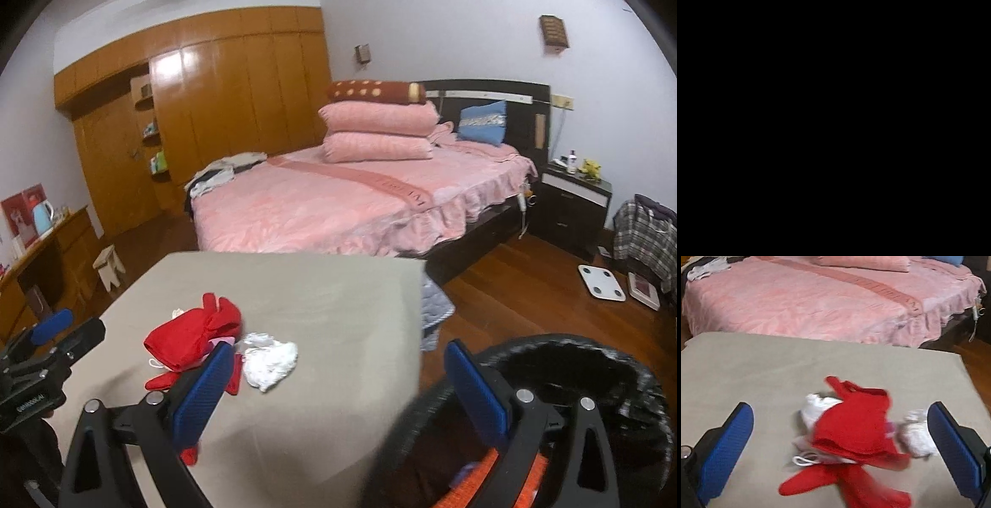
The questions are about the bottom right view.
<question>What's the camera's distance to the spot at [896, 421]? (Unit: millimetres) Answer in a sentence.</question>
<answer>The camera sees the spot at [896, 421] at a depth of 306 mm.</answer>
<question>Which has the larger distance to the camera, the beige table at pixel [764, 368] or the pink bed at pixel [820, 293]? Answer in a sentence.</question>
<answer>Of the pair the beige table at pixel [764, 368] and the pink bed at pixel [820, 293], the one farther out is the pink bed.</answer>
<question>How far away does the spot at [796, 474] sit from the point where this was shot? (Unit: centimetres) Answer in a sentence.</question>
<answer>The z-distance from the camera to the spot at [796, 474] is 23.7 cm.</answer>
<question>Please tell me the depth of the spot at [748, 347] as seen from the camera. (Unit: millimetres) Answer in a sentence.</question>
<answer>Relative to the camera, the spot at [748, 347] sits at a depth of 433 mm.</answer>
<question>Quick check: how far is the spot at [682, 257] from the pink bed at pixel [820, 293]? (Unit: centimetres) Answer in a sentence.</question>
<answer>From the spot at [682, 257] to the pink bed at pixel [820, 293] it is 246.2 cm.</answer>
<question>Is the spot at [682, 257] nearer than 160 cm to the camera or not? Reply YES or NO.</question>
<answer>NO</answer>
